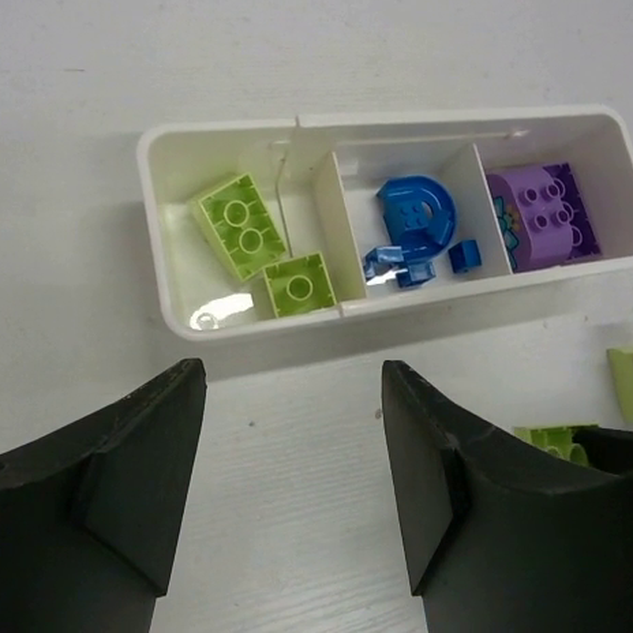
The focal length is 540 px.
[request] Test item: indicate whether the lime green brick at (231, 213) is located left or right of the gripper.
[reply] Hmm, left.
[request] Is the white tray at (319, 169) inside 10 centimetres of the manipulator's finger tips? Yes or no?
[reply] No.
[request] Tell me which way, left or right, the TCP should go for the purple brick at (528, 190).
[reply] It's right for the purple brick at (528, 190).
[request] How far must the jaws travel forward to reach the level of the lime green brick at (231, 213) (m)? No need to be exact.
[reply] 0.13 metres.
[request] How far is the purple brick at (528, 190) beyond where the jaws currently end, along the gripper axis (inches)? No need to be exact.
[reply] Roughly 6 inches.
